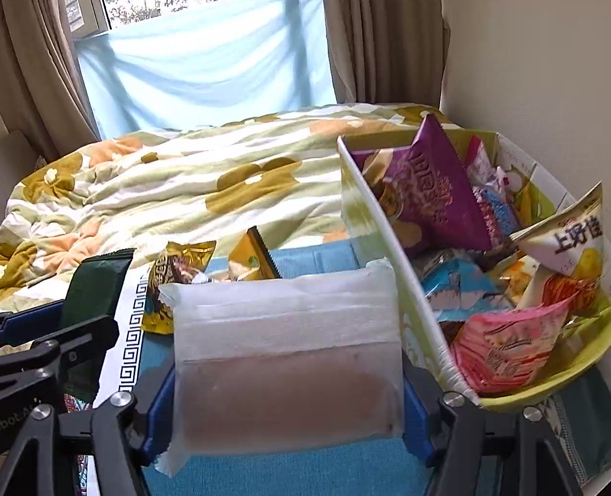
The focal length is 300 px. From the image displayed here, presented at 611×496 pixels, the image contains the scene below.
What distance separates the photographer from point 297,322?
0.090m

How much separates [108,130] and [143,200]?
841 millimetres

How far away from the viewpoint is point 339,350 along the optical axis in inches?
3.43

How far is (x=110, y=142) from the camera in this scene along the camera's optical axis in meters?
1.022

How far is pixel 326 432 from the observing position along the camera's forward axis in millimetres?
79

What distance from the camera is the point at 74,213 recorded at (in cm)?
84.6

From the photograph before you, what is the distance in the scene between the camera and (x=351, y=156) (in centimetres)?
29.1

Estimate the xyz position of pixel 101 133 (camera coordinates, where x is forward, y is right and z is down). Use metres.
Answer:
(1.251, -1.094, -0.647)

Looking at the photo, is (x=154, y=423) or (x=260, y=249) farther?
(x=260, y=249)

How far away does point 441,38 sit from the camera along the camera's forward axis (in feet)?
3.332

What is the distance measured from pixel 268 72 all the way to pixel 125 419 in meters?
1.523

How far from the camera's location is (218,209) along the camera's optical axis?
0.746 meters

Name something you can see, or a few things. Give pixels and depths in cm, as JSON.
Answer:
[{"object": "frosted white pouch", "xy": [284, 354], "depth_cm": 8.5}, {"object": "yellow-green cardboard snack box", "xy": [386, 233], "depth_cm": 21.0}]

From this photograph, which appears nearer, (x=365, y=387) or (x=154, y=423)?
(x=154, y=423)

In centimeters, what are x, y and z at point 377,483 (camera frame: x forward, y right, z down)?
(18.5, 6.6, 19.6)

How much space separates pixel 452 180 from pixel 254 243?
204 millimetres

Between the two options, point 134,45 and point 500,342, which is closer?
point 500,342

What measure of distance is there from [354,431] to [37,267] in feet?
3.310
